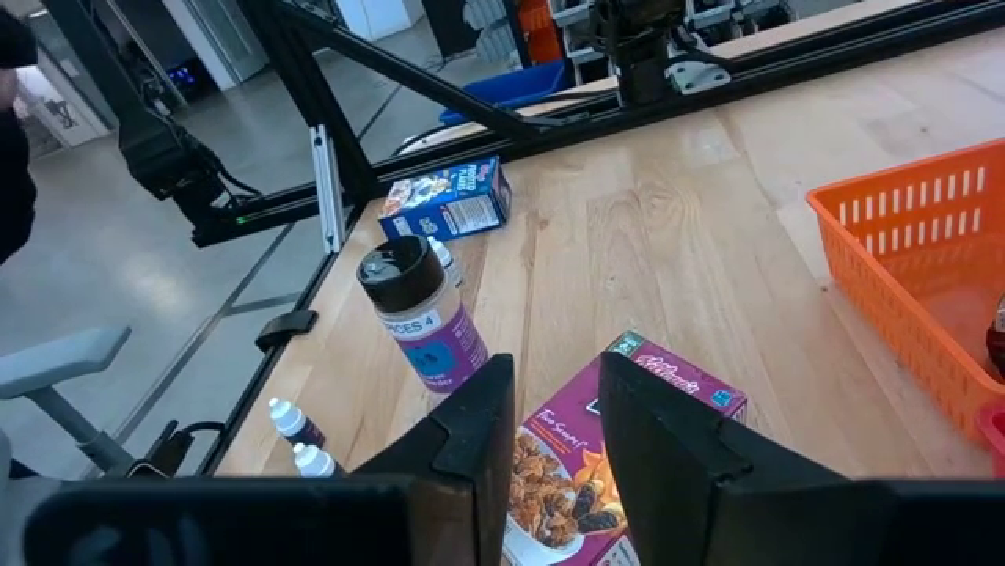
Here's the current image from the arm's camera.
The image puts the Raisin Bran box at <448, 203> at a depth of 48.1 cm.
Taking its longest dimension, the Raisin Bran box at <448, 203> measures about 13.2 cm.
